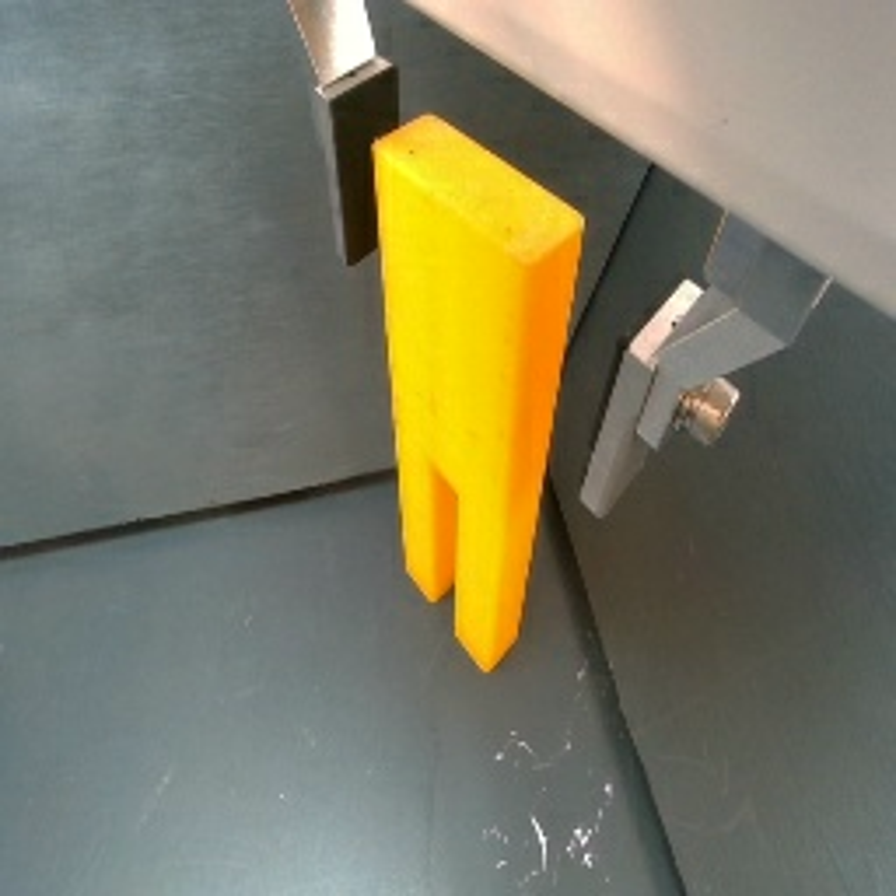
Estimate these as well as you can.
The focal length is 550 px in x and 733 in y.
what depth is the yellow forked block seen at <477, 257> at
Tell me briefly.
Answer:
It's 12.2 cm away.
